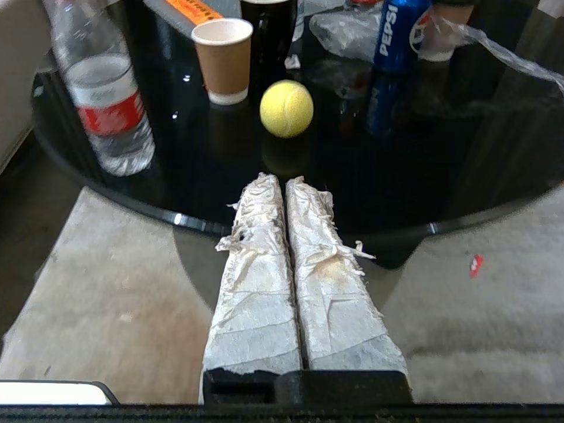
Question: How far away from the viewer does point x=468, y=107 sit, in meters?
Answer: 0.535

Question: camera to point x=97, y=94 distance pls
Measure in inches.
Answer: 14.1

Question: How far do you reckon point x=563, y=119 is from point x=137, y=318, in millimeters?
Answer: 789

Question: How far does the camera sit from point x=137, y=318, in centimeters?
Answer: 76.6

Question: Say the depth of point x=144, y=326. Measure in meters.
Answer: 0.754

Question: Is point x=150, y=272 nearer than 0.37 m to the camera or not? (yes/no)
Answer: No.

